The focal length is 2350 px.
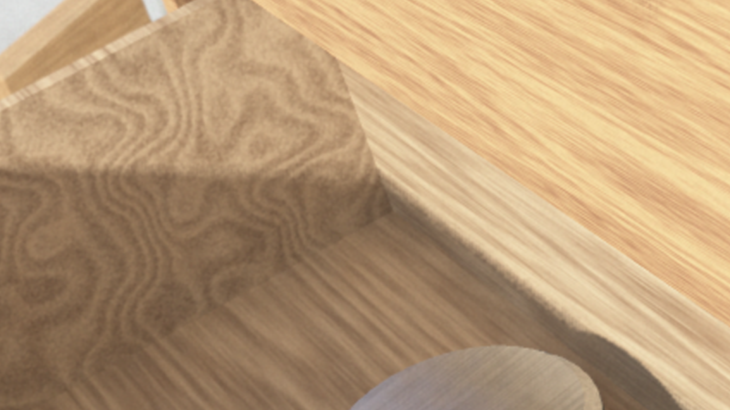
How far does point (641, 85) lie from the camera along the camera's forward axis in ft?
1.46

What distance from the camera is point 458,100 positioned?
0.55 metres

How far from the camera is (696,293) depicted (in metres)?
0.47

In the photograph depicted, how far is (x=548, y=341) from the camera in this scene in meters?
0.76

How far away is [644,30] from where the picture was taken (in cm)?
43.1

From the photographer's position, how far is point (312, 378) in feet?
2.56

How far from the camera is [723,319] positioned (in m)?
0.47

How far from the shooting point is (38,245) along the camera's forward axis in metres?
0.80

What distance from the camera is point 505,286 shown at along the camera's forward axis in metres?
0.78
